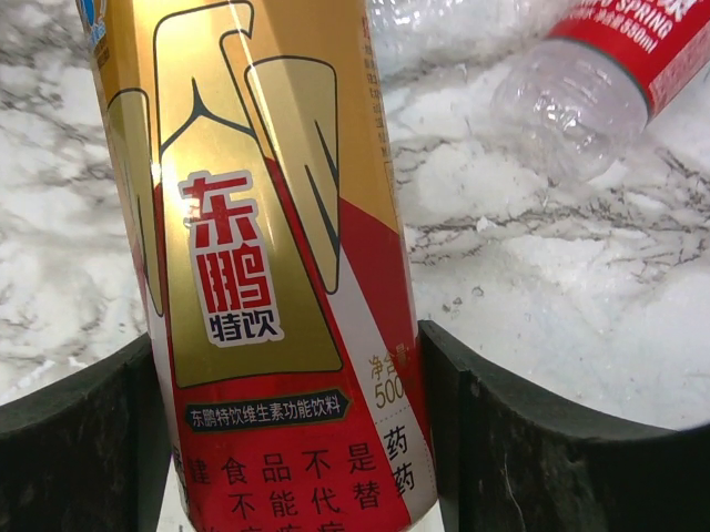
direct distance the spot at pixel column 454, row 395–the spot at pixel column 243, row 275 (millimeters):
53
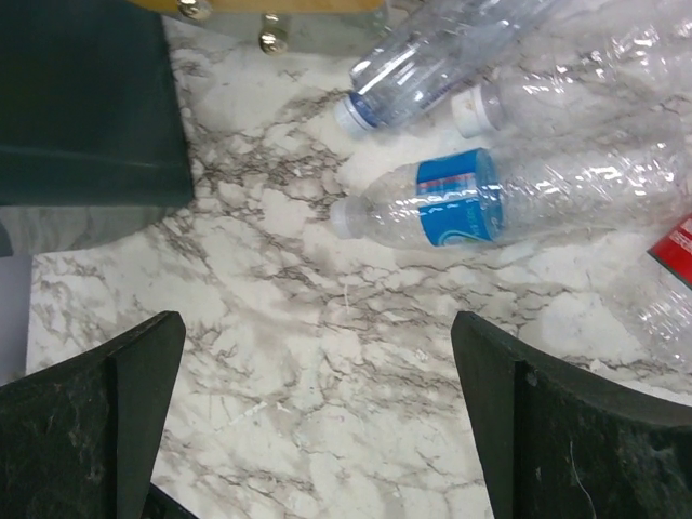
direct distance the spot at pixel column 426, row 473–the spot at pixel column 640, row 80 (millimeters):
316
